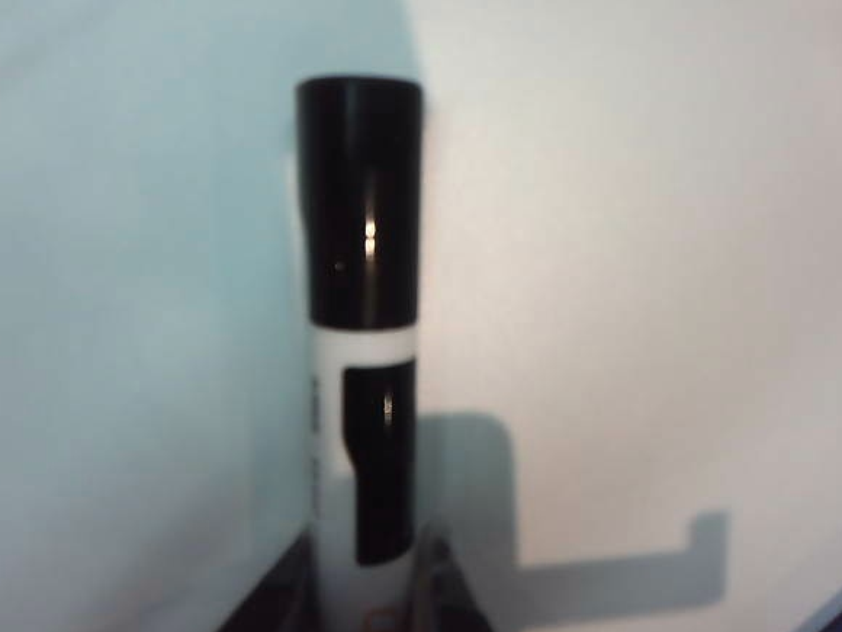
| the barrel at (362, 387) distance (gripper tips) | 30mm |
